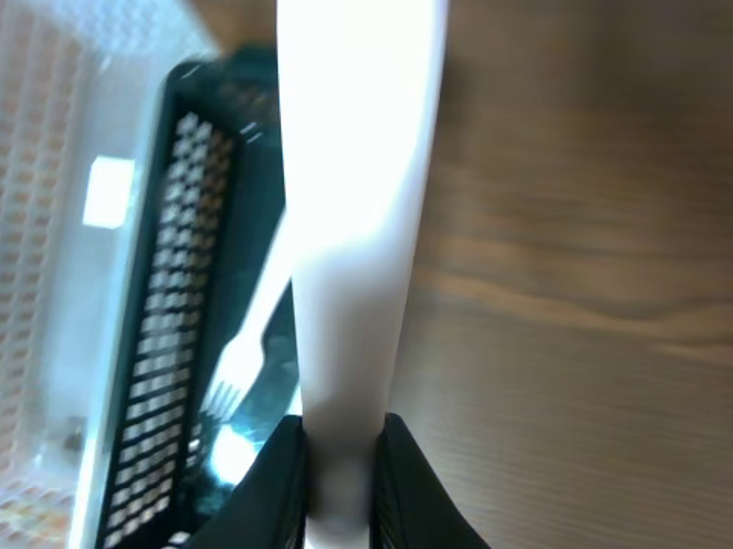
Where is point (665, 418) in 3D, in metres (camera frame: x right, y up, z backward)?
(0.174, -0.084, -0.299)

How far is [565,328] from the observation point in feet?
1.000

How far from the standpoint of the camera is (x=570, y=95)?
305 millimetres

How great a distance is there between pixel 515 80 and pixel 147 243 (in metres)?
0.236

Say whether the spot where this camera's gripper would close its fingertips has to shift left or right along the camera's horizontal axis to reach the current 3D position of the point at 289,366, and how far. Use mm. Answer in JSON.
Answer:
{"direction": "left", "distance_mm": 43}

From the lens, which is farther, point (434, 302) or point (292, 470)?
point (434, 302)

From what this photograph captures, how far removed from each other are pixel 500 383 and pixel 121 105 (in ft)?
1.030

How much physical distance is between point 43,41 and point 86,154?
0.076 meters

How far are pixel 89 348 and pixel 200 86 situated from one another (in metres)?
0.205

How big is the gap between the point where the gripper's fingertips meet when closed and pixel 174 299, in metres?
0.213

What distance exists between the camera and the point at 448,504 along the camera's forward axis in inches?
2.57

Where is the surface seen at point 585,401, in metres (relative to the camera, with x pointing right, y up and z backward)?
(0.130, -0.076, -0.303)

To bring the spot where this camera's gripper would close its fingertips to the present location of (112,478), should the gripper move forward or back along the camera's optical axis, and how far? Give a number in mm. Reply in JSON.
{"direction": "forward", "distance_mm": 150}

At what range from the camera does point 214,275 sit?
31.6 cm

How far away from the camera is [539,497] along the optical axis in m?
0.306

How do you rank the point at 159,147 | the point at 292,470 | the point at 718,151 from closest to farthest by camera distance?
the point at 292,470
the point at 159,147
the point at 718,151

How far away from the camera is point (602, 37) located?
11.96 inches

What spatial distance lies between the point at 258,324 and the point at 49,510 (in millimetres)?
191

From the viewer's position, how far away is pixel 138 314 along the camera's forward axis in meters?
0.247

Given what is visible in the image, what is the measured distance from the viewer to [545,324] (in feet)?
1.004

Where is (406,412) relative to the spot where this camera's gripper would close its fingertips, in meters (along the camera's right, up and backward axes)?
(0.031, -0.053, -0.220)

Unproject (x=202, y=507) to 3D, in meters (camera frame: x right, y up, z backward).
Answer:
(-0.108, -0.154, -0.320)

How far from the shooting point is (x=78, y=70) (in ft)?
1.042

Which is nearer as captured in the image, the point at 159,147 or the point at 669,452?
the point at 159,147

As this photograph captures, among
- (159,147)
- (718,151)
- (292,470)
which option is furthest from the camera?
(718,151)

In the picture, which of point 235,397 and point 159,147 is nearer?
point 159,147

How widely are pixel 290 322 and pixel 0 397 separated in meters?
0.199
